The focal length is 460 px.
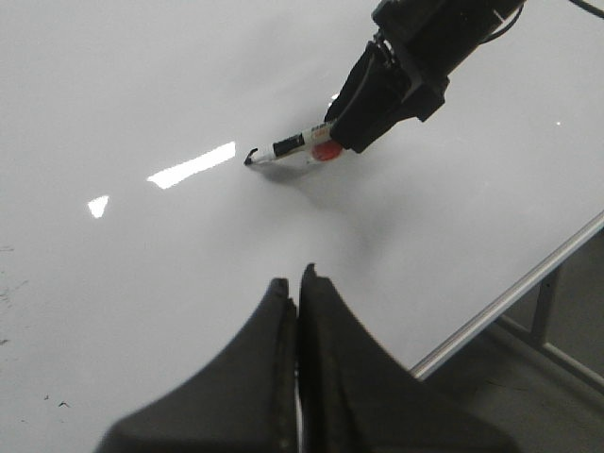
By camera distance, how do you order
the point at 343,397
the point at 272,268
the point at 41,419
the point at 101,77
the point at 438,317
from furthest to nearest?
1. the point at 438,317
2. the point at 272,268
3. the point at 101,77
4. the point at 41,419
5. the point at 343,397

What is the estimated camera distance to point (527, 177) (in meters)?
0.53

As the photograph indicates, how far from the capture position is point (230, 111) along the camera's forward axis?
405 mm

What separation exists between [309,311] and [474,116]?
460 mm

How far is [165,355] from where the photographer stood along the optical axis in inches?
14.41

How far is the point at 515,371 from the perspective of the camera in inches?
47.04

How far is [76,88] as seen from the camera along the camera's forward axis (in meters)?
0.35

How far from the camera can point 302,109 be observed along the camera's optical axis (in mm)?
434

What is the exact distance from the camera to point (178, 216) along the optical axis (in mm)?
380

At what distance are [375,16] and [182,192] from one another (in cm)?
20.1

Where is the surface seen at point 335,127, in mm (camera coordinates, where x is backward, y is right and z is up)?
(-365, 26, 61)

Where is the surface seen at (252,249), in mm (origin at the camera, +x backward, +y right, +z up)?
(-404, -44, -39)

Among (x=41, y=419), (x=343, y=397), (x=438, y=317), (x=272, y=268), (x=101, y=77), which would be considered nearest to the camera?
(x=343, y=397)

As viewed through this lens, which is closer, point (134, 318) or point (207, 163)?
point (134, 318)

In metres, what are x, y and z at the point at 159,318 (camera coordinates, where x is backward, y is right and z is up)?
(-0.366, -0.113, -0.089)

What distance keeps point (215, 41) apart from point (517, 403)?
1133 millimetres

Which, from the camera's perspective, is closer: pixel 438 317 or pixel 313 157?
pixel 313 157

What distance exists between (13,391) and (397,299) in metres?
0.33

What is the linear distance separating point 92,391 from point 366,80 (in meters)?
0.30

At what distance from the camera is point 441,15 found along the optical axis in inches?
11.65

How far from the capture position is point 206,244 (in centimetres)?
38.7

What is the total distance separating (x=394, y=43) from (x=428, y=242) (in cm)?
23.4

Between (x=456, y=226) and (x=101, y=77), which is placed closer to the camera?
(x=101, y=77)
